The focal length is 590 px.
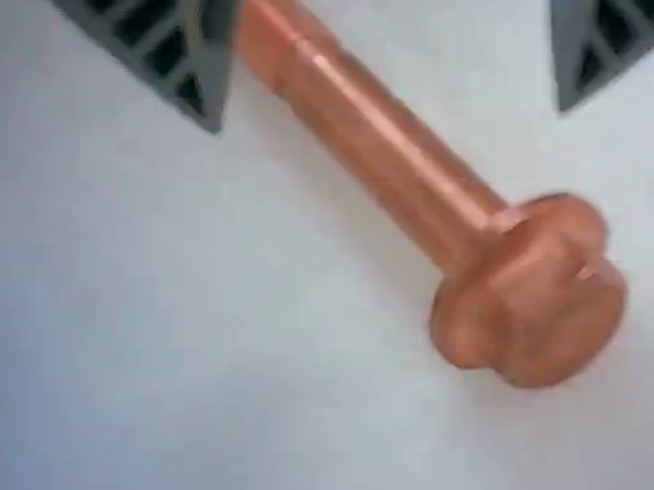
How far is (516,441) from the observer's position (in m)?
0.202

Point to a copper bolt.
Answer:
(416, 190)

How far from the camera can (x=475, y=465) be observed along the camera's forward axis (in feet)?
0.673

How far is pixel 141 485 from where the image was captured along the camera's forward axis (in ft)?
0.662

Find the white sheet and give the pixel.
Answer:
[130, 407]

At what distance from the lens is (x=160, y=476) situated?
200mm
